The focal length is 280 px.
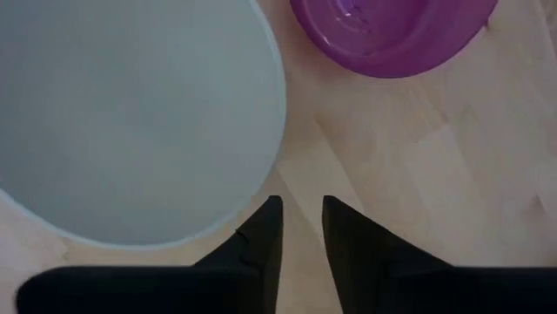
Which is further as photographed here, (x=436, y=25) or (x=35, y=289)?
(x=436, y=25)

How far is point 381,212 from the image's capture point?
0.228 metres

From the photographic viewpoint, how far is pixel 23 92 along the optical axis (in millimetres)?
141

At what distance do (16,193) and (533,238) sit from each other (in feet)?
1.192

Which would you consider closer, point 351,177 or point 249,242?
point 249,242

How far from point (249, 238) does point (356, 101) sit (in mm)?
163

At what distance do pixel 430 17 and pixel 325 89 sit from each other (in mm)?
83

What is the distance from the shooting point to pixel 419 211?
0.229 metres

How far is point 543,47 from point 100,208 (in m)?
0.315

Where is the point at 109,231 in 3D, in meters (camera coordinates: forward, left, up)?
(0.149, 0.092, -0.038)

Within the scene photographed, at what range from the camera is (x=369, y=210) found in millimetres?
227

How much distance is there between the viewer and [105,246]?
14.6 centimetres

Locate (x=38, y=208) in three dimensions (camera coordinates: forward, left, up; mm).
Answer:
(139, 121, -24)

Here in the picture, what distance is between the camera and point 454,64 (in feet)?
0.668

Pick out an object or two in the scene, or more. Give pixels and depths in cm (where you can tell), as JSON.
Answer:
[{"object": "purple bowl", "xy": [392, 31], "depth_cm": 19.4}, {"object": "white bowl", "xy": [130, 113]}]

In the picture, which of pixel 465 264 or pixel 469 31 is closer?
pixel 469 31

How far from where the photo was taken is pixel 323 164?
0.217 m

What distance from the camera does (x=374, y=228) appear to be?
0.077 m
